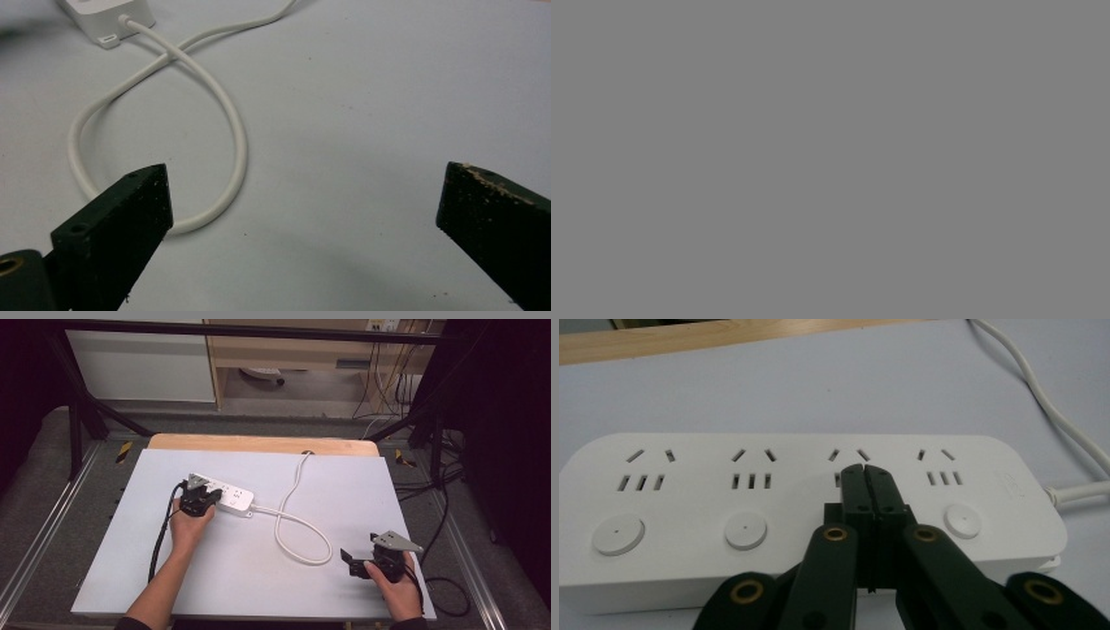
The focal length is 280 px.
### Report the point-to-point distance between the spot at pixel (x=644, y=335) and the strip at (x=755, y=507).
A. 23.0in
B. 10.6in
B. 10.6in

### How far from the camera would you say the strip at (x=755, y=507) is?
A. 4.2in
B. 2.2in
A. 4.2in

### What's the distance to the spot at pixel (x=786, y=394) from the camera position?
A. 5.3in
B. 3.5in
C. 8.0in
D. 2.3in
C. 8.0in

